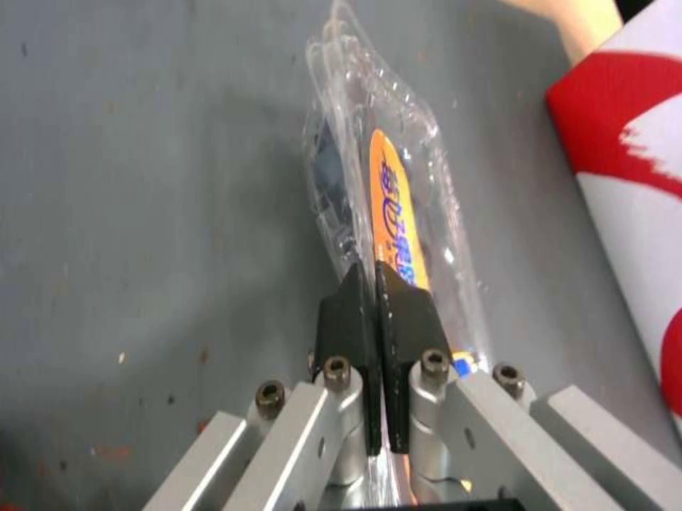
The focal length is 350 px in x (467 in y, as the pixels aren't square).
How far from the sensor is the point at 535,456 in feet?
0.20

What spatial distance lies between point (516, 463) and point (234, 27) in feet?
0.62

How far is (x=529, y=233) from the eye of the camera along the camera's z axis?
0.26 m

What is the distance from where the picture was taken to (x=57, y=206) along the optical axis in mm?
123

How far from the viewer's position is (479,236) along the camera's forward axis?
234 mm

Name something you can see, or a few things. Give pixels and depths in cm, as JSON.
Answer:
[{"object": "takeout container lid", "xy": [397, 206], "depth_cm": 14.9}]

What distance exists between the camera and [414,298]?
11.4 cm

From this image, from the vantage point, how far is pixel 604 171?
302 millimetres

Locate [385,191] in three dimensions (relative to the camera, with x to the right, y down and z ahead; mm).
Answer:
(19, -21, 147)

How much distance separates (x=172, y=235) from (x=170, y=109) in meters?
0.04

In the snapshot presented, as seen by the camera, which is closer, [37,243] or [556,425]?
[556,425]

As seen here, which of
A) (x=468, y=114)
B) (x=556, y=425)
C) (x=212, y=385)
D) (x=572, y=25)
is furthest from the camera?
(x=572, y=25)

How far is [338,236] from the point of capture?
0.15 m

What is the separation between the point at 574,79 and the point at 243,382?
1.149 ft

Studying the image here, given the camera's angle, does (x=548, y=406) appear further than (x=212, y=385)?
No

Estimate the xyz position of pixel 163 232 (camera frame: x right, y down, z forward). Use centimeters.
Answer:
(-7.1, -0.8, 13.9)

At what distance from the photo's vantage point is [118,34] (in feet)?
0.49

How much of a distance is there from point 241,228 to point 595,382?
0.27 meters
